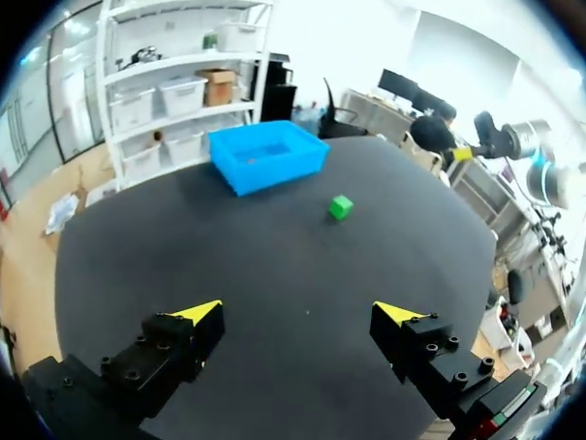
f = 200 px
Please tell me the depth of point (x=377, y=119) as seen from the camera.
about 2.741m
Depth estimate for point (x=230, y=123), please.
about 1.549m
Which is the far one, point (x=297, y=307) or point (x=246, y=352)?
point (x=297, y=307)
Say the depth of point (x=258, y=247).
about 0.307m
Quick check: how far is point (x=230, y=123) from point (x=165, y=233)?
about 1.548m
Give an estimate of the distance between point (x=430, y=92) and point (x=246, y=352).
about 3.215m
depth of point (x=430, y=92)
about 1.914m
